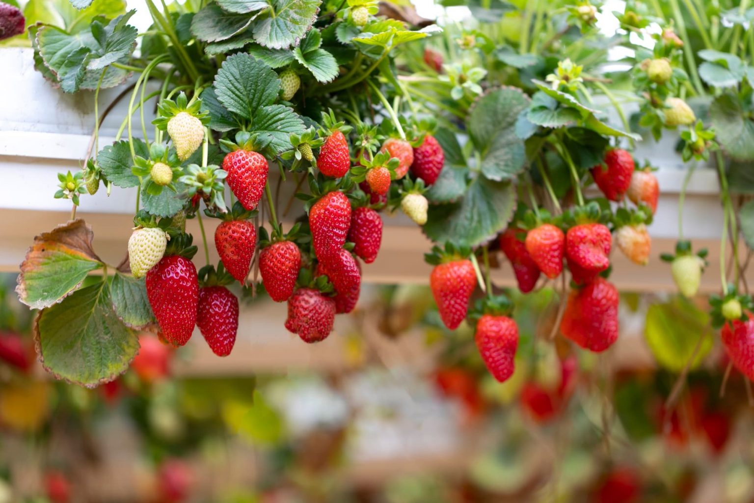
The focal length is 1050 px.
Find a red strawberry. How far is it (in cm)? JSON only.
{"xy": [174, 297], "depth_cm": 54.3}
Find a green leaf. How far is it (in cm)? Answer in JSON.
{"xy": [84, 338], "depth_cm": 57.7}
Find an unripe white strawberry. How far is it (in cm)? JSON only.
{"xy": [146, 249], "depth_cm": 52.6}
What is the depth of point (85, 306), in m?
0.58
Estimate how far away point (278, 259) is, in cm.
56.5
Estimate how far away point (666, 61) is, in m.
0.64
